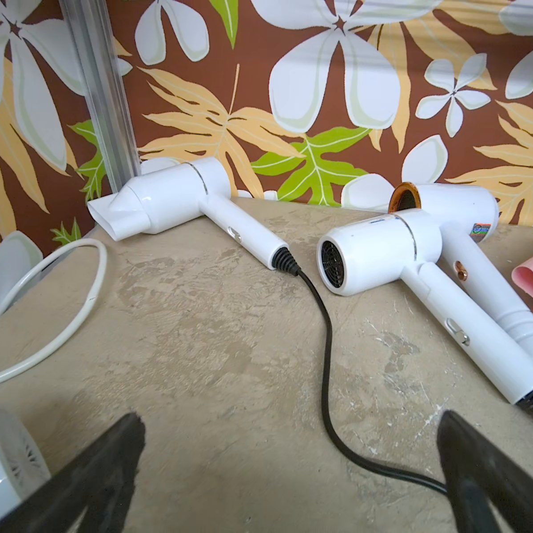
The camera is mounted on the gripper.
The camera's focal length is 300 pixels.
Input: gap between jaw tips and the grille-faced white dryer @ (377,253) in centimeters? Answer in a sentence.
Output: The separation between the fingertips and the grille-faced white dryer @ (377,253) measures 20.9 centimeters.
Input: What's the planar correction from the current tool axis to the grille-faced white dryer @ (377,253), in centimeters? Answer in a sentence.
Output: The sideways and vertical offset from the gripper's axis to the grille-faced white dryer @ (377,253) is 7.9 centimeters right and 3.2 centimeters down.
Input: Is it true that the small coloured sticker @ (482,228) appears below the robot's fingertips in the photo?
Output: No.
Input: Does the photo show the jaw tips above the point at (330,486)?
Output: Yes.
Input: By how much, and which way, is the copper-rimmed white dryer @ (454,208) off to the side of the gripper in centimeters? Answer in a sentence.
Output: Taken left-right from the claw, the copper-rimmed white dryer @ (454,208) is located 18.8 centimeters right.
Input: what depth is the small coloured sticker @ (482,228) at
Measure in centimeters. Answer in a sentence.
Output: The small coloured sticker @ (482,228) lies at roughly 36.0 centimeters from the camera.
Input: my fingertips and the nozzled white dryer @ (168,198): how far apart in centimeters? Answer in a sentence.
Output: From the fingertips, the distance to the nozzled white dryer @ (168,198) comes to 32.2 centimeters.
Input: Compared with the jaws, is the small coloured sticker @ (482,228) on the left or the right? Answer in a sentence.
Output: For alignment with the small coloured sticker @ (482,228), the direction of travel is right.
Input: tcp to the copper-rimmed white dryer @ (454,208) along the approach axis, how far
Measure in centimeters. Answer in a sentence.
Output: The fingertips would come level with the copper-rimmed white dryer @ (454,208) after a forward move of 27.2 centimeters.
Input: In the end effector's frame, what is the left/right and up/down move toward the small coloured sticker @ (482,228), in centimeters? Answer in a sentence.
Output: The in-plane displacement from the gripper axis to the small coloured sticker @ (482,228) amounts to 22.9 centimeters right and 4.1 centimeters down.
